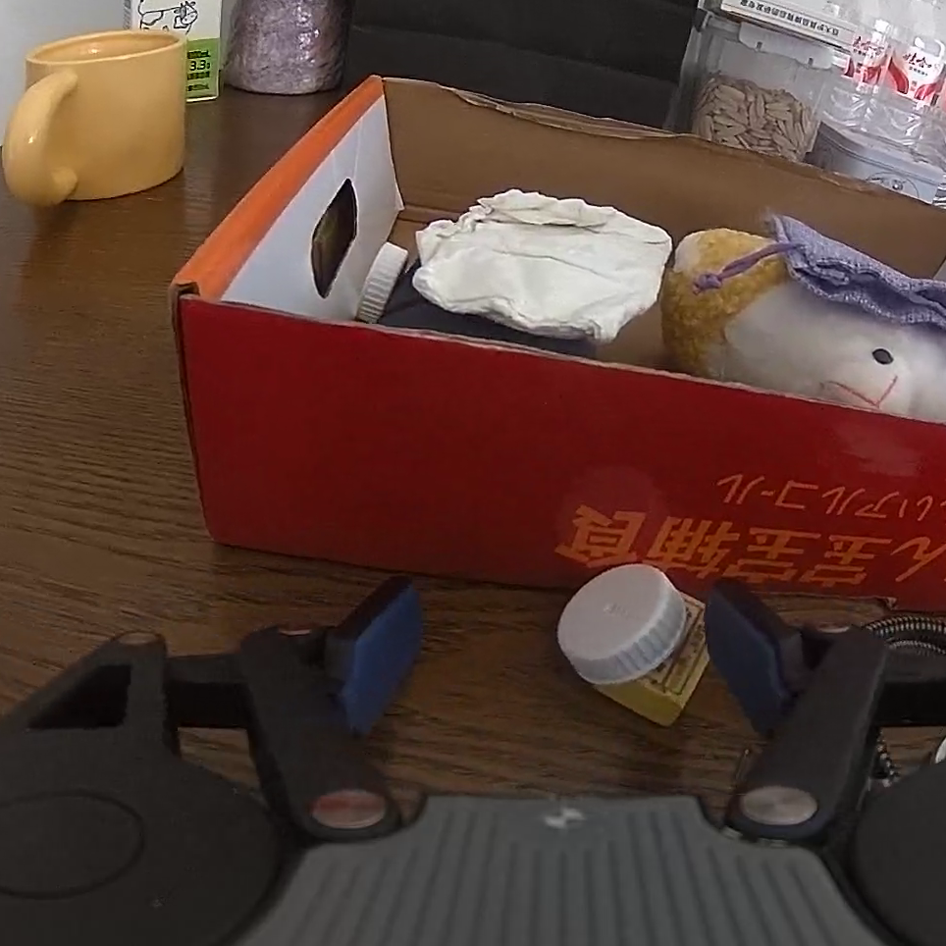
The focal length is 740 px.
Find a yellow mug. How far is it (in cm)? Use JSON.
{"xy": [98, 115], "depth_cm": 28.1}
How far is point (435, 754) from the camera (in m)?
0.139
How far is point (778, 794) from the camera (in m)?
0.060
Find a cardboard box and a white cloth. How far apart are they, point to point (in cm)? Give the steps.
Cardboard box: at (338, 438), depth ~ 14.3 cm
White cloth: at (529, 261), depth ~ 21.6 cm
Offset in the image plane ~ 6.1 cm
Depth offset = 21.6 - 14.3 = 7.3 cm
Distance = sqrt(offset in the image plane**2 + depth offset**2) = sqrt(6.1**2 + 7.3**2) = 9.5 cm
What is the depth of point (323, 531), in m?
0.163
